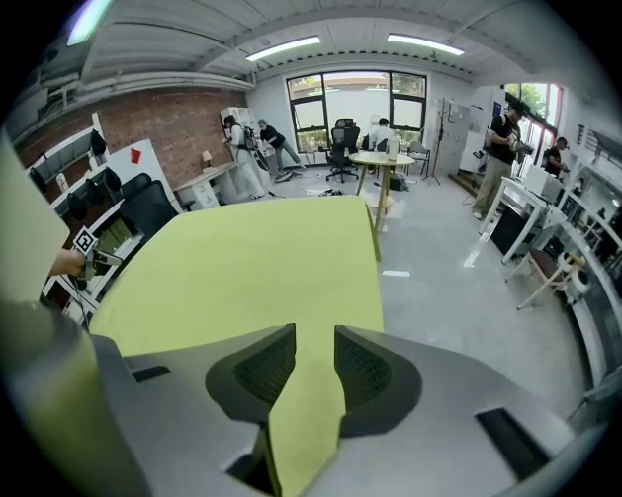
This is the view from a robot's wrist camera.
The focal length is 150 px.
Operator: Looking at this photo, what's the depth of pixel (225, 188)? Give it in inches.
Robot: Roughly 154.5 inches.
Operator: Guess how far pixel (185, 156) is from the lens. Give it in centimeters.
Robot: Roughly 302.8 centimeters.
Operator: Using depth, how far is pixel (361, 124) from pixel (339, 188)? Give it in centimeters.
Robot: Roughly 396.7 centimeters.
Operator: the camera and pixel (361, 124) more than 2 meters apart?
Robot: Yes.
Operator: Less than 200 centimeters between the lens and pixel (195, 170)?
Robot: No.
